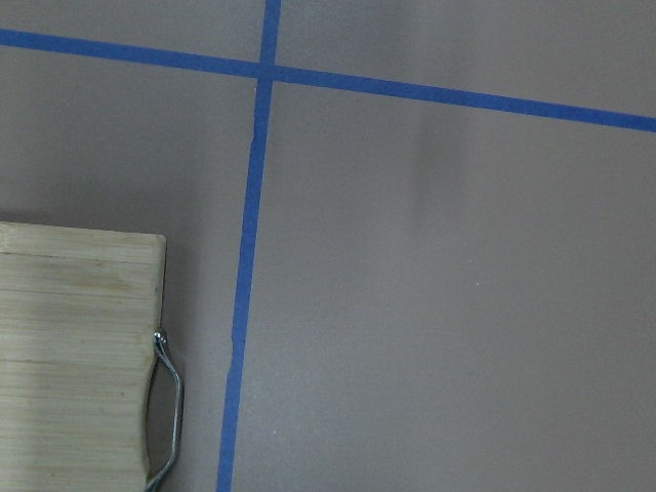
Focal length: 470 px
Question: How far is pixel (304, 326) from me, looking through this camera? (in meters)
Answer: 0.336

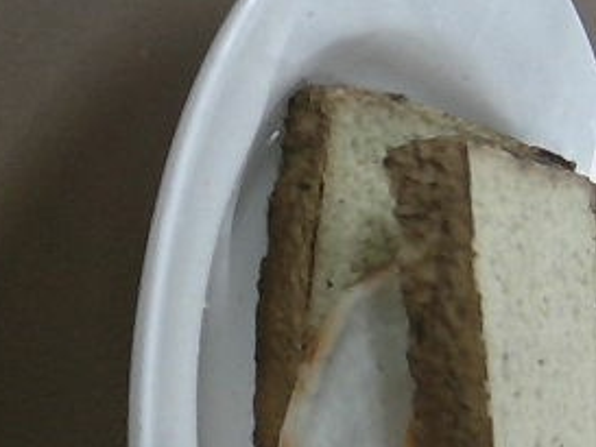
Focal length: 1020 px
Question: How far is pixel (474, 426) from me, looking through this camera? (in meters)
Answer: 0.214

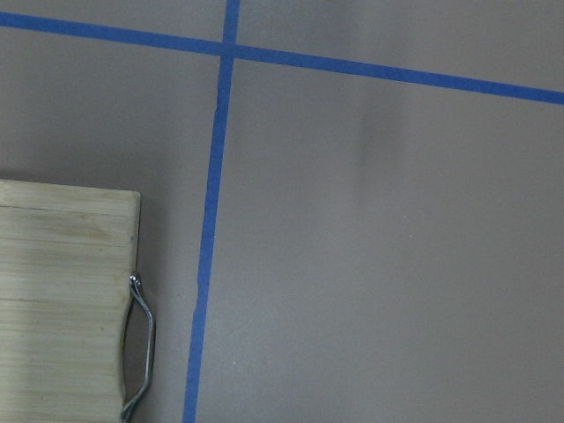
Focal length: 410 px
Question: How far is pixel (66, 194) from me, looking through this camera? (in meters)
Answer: 0.295

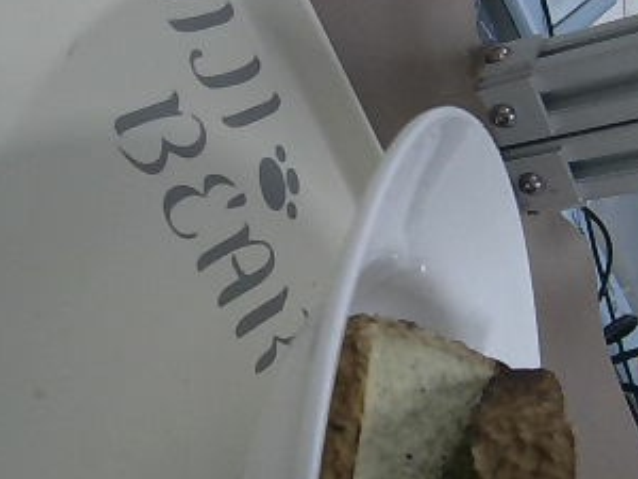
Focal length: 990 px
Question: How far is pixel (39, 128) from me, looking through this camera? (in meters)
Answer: 0.205

